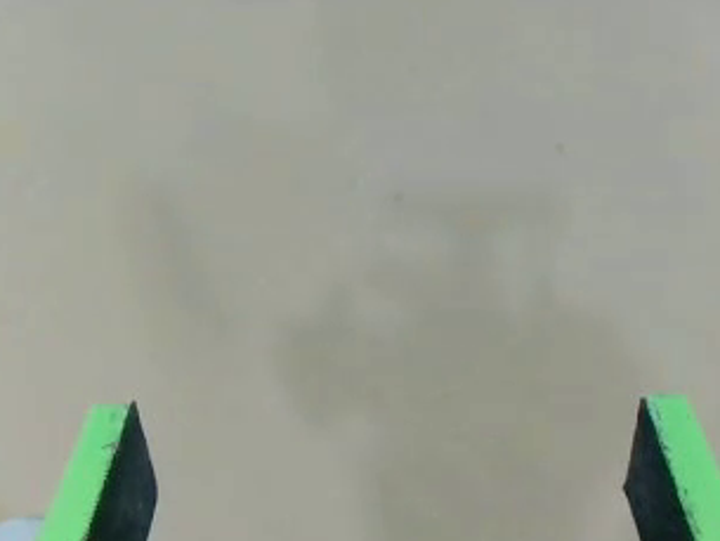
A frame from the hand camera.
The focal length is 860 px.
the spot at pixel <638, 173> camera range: 43.2 cm
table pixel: <355, 64>
